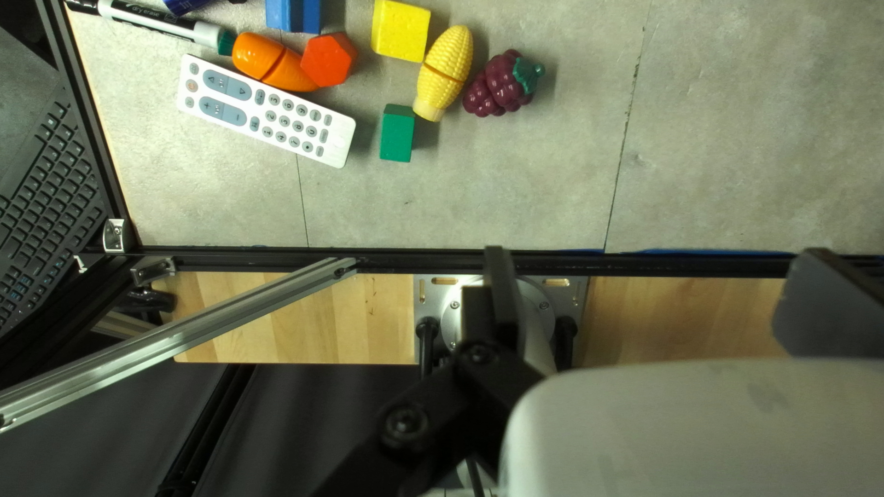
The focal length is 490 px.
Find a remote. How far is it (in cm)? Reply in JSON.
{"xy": [228, 99], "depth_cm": 41.7}
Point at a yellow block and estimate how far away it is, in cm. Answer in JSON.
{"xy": [400, 21], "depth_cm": 38.2}
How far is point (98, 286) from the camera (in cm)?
44.5
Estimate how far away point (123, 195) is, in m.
0.483
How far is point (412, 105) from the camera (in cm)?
44.0
